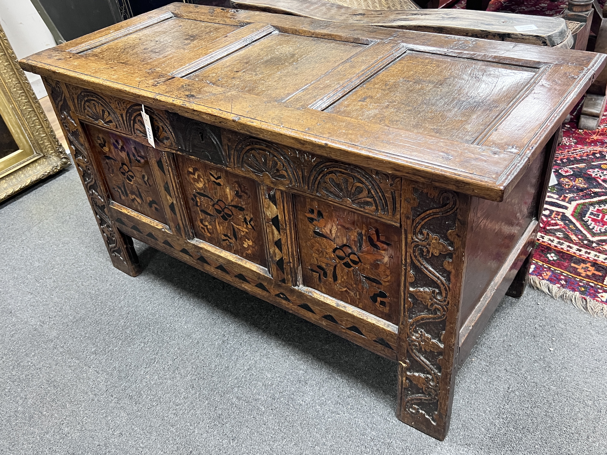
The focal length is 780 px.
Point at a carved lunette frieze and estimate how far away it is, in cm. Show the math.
Location: (249, 155)
Edges: (71, 99), (399, 201)
Size in pixels = √((399 - 71)² + (201 - 99)²) = 343 px
Actual size ≈ 70.2 cm
Depth = focal length × actual size / size in pixels = 780 × 70.2 / 343 = 159.6 cm
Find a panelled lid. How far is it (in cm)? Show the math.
Location: (339, 88)
Edges: (20, 62), (560, 118)
Size in pixels = √((560 - 20)² + (118 - 62)²) = 543 px
Actual size ≈ 113.1 cm
Depth = focal length × actual size / size in pixels = 780 × 113.1 / 543 = 162.5 cm
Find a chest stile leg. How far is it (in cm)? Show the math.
Location: (429, 304)
Edges: (424, 431), (434, 187)
Size in pixels = √((434 - 424)² + (431 - 187)²) = 244 px
Actual size ≈ 47.8 cm
Depth = focal length × actual size / size in pixels = 780 × 47.8 / 244 = 152.8 cm
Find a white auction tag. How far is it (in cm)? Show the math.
Location: (147, 126)
Edges: (142, 104), (153, 147)
Size in pixels = √((153 - 142)² + (147 - 104)²) = 44 px
Actual size ≈ 9.9 cm
Depth = focal length × actual size / size in pixels = 780 × 9.9 / 44 = 175.5 cm
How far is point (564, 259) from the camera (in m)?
2.145
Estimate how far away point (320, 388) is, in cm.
186.0
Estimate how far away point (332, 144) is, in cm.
142.1
